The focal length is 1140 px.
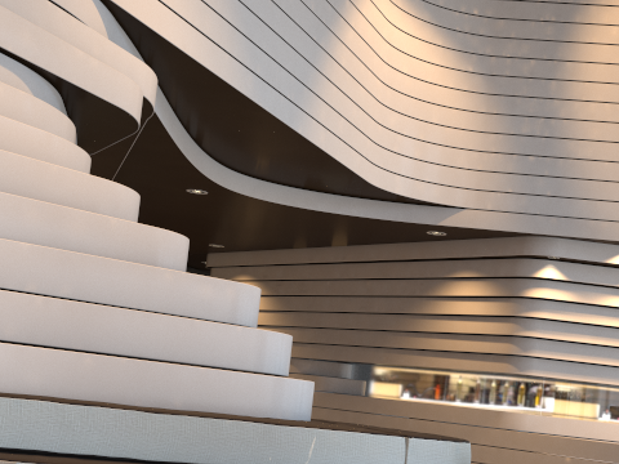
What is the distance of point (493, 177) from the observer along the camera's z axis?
1046cm

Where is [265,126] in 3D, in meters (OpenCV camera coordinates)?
(-0.32, -0.74, 8.19)

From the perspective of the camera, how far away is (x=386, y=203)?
10504 millimetres

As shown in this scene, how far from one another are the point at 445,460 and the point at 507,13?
283 inches

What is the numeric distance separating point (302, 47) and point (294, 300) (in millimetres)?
5506

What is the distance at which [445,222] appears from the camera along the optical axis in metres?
10.4

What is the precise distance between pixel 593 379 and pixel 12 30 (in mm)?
7511

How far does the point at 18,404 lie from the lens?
3.52 meters

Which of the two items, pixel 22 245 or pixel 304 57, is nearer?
pixel 22 245

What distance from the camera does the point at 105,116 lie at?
19.7 ft

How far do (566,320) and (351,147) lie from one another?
2914mm

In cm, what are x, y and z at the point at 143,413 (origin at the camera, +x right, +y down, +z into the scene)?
(-54, 59, 369)

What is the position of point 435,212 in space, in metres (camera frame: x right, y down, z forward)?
(1.15, -0.18, 10.47)

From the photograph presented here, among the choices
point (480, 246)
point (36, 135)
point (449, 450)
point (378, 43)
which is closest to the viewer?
point (449, 450)

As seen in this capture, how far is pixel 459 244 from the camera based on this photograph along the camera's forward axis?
11.2 meters

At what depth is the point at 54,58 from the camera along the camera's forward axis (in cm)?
526

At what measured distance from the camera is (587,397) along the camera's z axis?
11.3m

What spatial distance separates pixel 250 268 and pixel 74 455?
1027 centimetres

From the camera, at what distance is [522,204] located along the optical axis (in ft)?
34.1

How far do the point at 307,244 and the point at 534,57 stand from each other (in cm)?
348

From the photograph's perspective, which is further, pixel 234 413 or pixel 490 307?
pixel 490 307

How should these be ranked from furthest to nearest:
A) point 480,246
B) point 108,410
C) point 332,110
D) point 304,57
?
point 480,246, point 332,110, point 304,57, point 108,410

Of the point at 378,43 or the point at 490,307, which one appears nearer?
the point at 378,43
